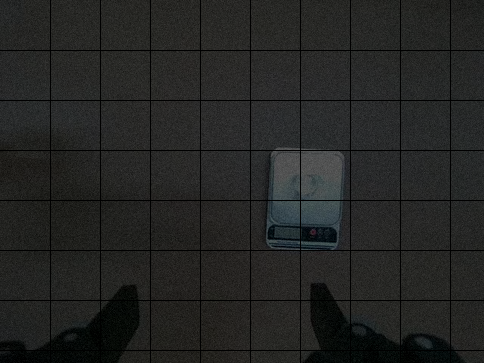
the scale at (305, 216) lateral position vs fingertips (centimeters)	right: 13
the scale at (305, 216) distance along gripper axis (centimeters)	41
